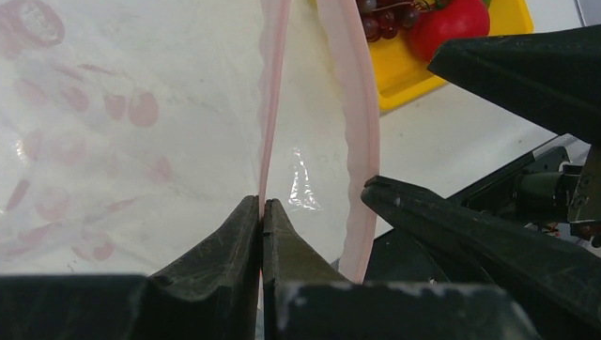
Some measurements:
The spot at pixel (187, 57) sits 377 mm from the camera.
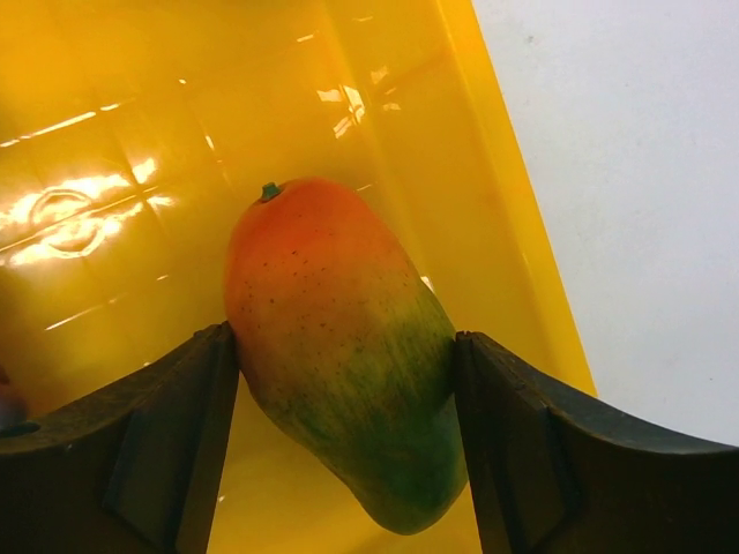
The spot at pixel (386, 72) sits 164 mm from the camera.
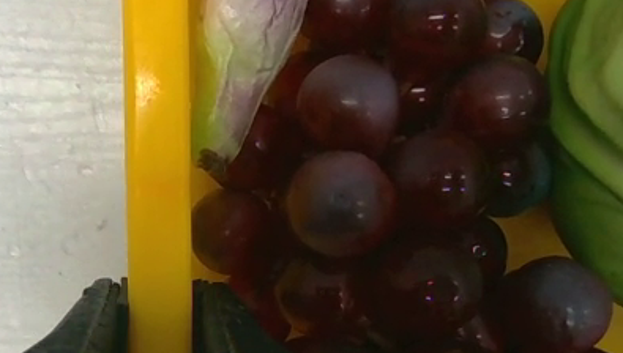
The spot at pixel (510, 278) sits 157 mm from the camera.
